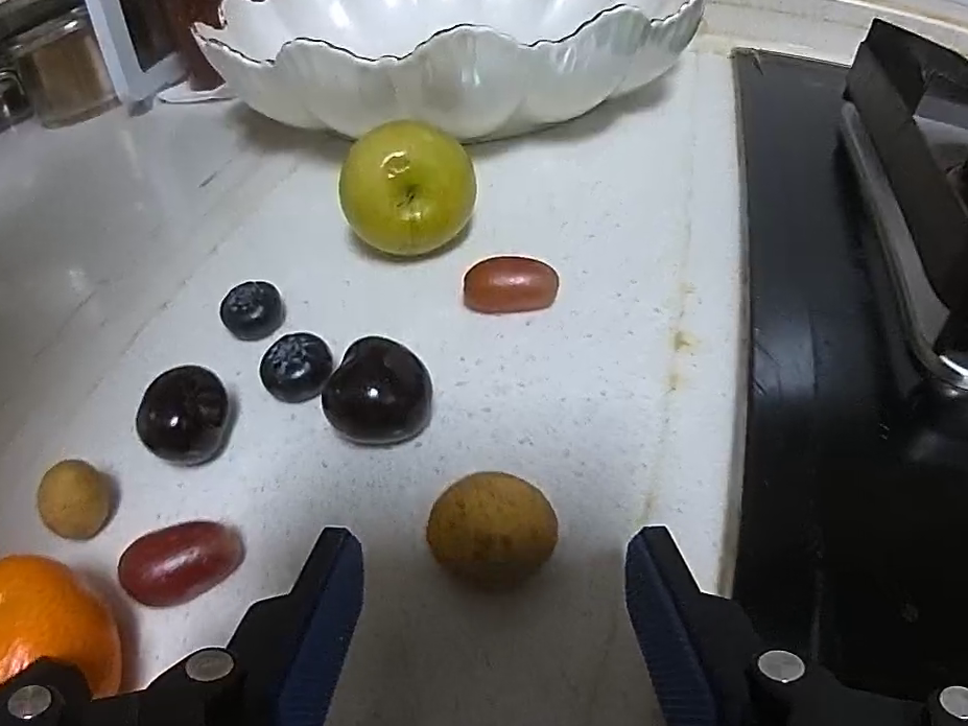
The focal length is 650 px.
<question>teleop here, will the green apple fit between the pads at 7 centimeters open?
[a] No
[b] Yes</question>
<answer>[b]</answer>
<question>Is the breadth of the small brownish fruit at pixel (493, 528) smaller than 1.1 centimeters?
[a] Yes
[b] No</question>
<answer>[b]</answer>
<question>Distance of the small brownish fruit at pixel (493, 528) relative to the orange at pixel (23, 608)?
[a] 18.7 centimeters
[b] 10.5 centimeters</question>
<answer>[b]</answer>
